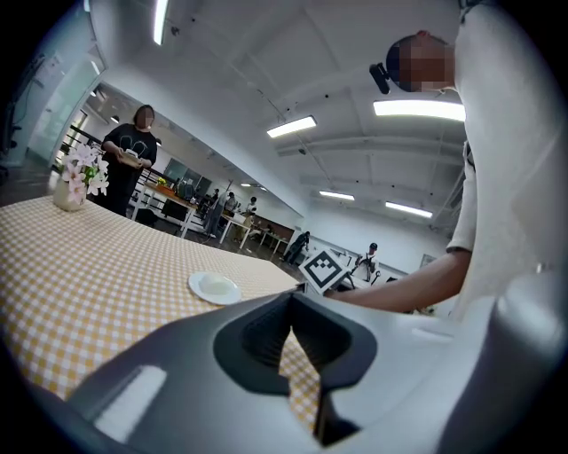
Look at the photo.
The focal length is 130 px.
Depth reading at point [294, 114]? Give it in feet.
=> Roughly 8.3 feet.
the depth at point [274, 142]? Give it in feet.
=> Roughly 12.4 feet.
From where this photo was taken, how far away is point [266, 183]? Give it in feet.
=> Roughly 13.9 feet.
Range to point [283, 158]? Give it in feet.
=> Roughly 14.1 feet.
Where along the depth axis is point [279, 168], counting from the camera? Give it in feet.
=> Roughly 14.4 feet.
